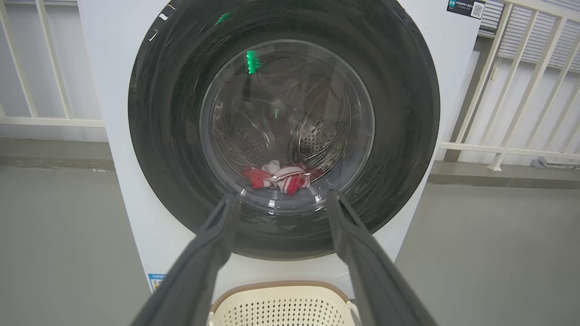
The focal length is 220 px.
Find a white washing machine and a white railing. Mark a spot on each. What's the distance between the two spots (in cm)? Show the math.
White washing machine: pixel (252, 87), depth ~ 35.6 cm
White railing: pixel (504, 148), depth ~ 115.0 cm
Difference across the image ~ 122.6 cm
Depth difference = 115.0 - 35.6 = 79.4 cm
Distance = sqrt(difference across the image**2 + depth difference**2) = sqrt(122.6**2 + 79.4**2) = 146.1 cm
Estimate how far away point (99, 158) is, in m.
0.977
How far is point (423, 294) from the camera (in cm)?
59.4
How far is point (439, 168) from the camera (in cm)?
123.5
